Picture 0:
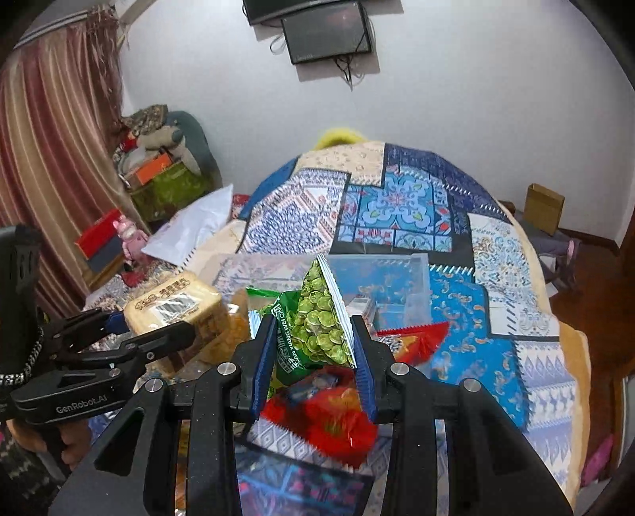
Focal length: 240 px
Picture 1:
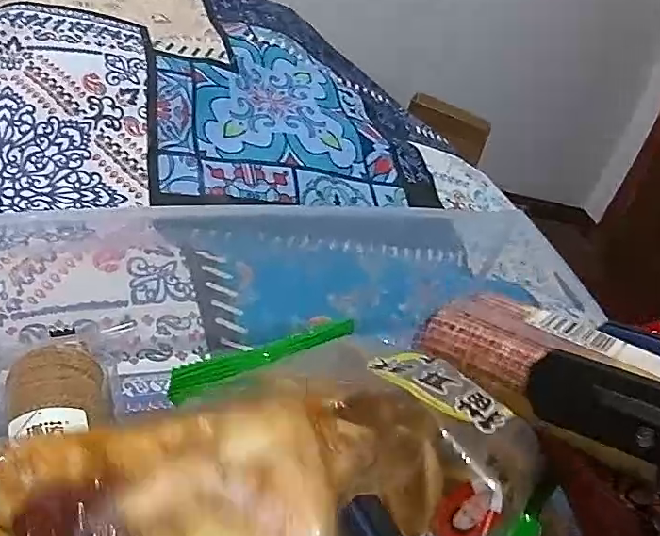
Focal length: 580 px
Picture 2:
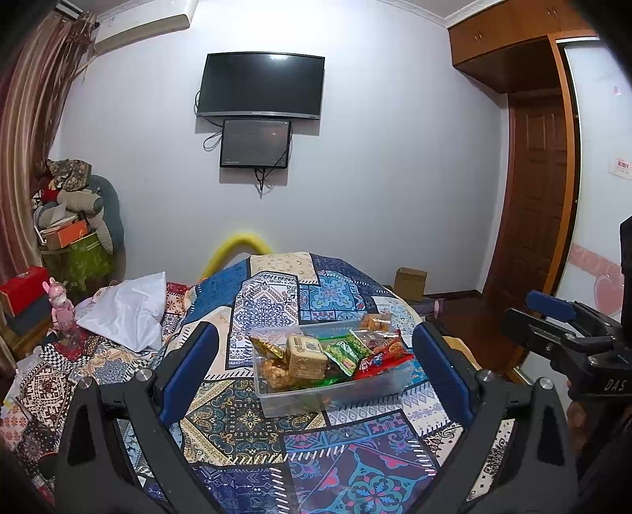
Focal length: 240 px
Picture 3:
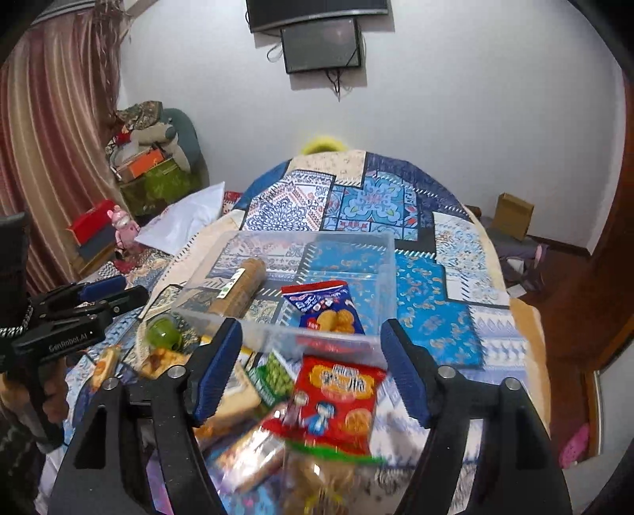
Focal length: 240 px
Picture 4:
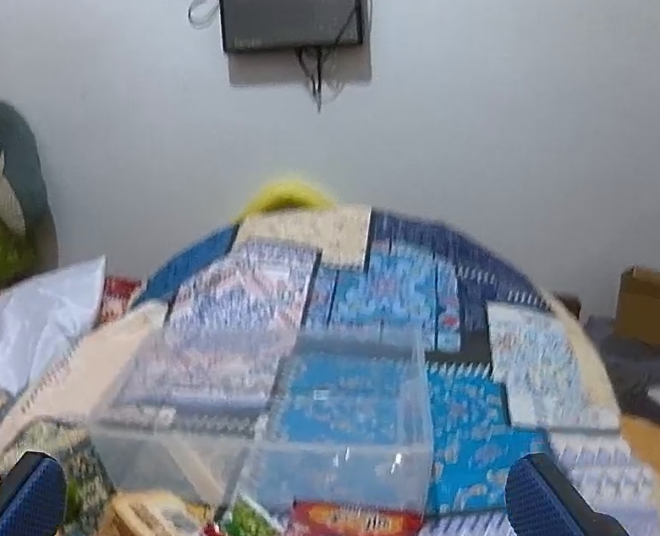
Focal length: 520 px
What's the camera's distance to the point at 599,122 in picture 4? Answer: 1.336 m
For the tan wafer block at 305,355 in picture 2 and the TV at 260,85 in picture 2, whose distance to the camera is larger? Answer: the TV
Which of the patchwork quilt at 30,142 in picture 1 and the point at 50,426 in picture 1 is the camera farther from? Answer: the patchwork quilt at 30,142 in picture 1
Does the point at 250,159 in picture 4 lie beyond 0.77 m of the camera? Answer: yes
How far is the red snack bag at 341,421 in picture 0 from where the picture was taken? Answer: 0.091 m
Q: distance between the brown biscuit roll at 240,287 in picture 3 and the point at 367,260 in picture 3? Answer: 0.196 m
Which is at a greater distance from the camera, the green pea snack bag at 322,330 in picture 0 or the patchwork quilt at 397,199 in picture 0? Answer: the patchwork quilt
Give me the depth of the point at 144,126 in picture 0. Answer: 1.273 m
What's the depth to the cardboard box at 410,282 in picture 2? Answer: 1.447 m
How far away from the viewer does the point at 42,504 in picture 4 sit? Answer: 0.088 m
